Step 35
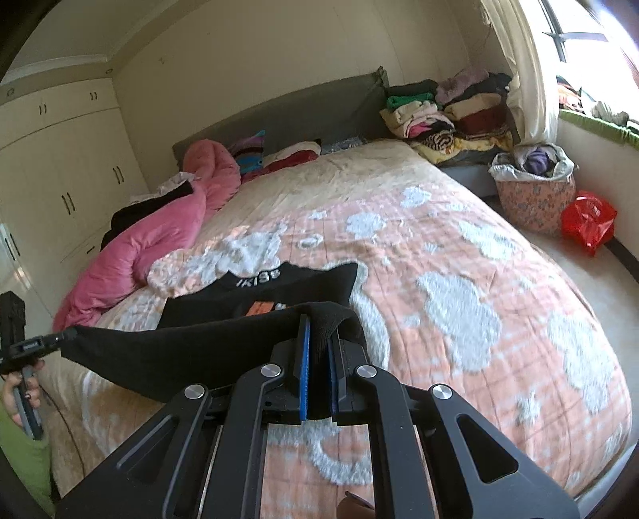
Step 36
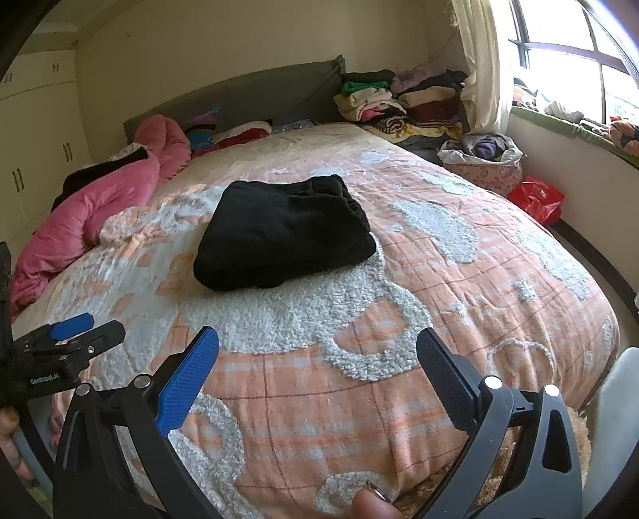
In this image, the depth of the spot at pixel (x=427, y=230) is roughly 0.30m.
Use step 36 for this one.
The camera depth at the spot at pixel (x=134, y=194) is 0.64m.
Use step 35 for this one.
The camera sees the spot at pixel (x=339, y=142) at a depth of 1.82m.
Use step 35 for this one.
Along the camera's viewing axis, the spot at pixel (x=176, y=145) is 2.03m out.
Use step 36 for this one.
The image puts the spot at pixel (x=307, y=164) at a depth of 0.71m.
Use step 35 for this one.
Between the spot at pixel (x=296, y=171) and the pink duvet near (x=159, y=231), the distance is 0.94m.
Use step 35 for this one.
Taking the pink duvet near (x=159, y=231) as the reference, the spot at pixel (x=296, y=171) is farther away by 0.69m.
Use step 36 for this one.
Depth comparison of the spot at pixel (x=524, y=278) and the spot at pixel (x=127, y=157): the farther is the spot at pixel (x=127, y=157).
